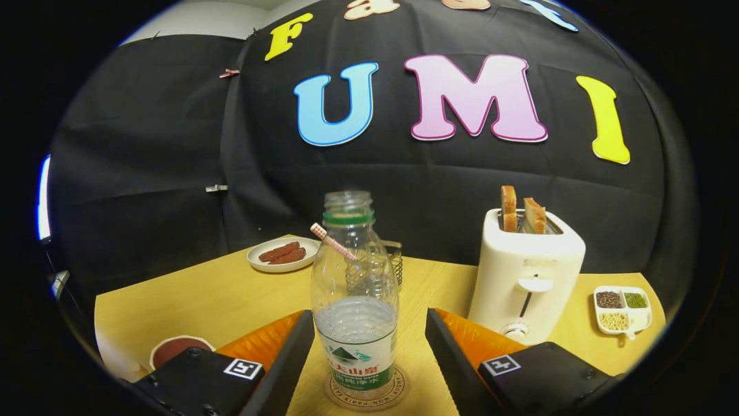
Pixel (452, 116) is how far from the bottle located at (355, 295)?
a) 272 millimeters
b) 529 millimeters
b)

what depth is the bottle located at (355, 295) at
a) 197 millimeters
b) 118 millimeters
b)

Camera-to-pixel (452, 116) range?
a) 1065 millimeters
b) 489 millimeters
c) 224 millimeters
b)

